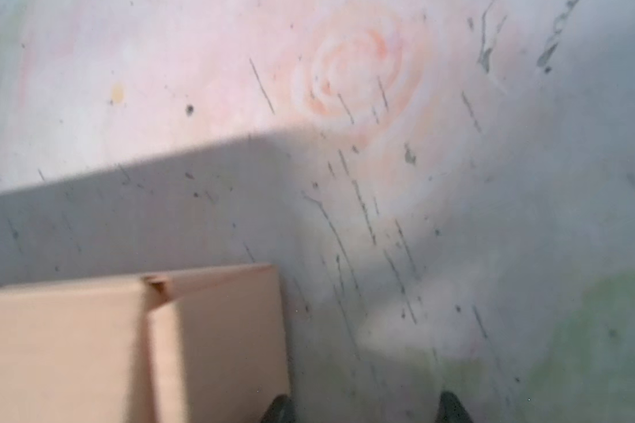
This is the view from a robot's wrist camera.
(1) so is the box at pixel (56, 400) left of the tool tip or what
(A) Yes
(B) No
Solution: A
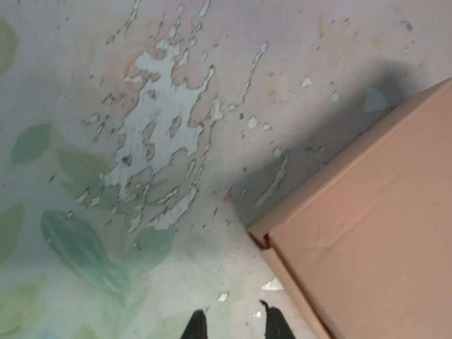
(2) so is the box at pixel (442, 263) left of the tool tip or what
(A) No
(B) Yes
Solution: A
